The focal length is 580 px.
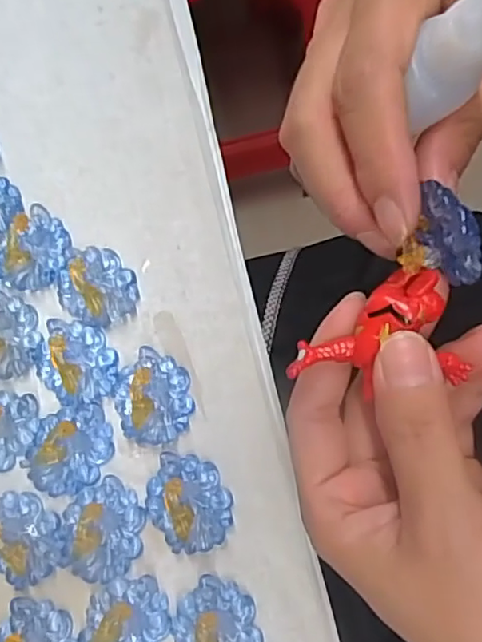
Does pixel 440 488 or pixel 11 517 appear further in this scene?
pixel 11 517

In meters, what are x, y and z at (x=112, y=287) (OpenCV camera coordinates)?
(-0.055, -0.013, 0.243)

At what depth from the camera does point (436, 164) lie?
18.0cm

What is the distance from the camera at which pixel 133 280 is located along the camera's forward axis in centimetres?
24.6

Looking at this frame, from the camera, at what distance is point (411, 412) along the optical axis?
157 millimetres

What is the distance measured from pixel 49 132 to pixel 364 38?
16.1cm

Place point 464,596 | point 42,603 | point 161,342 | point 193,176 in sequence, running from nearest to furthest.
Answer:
point 464,596, point 42,603, point 161,342, point 193,176

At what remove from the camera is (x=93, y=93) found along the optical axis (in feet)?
0.919

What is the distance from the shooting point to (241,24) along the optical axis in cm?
115.0

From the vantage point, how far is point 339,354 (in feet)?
0.574

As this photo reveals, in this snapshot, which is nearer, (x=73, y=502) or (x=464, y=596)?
(x=464, y=596)

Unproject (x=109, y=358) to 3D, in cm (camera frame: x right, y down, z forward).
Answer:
(-5.5, 1.7, 23.3)

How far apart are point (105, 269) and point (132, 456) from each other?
8.0cm

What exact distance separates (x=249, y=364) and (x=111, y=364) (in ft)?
0.183

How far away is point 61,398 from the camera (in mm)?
223

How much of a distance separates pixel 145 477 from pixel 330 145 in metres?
0.131

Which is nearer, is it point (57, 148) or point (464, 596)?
point (464, 596)

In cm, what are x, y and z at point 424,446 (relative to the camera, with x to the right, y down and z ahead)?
(4.7, 3.4, 15.3)

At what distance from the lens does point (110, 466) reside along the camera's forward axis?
0.715 ft

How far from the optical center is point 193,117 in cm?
27.5

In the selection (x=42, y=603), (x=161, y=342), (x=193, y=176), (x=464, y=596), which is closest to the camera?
(x=464, y=596)

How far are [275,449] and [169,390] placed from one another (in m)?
0.048

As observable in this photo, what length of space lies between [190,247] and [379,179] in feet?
0.349
